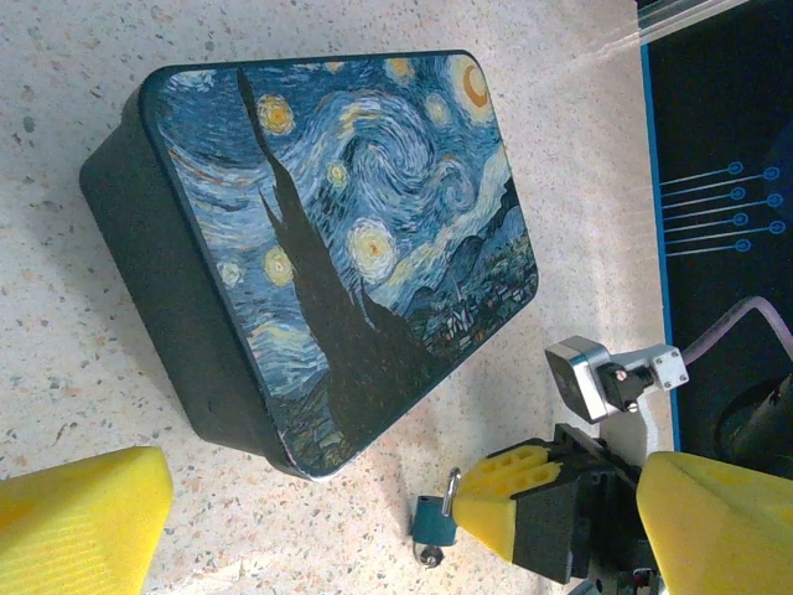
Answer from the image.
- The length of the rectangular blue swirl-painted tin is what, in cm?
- 18.1 cm.
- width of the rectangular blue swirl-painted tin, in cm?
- 12.7 cm.
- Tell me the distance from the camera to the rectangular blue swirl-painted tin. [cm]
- 15.6 cm.
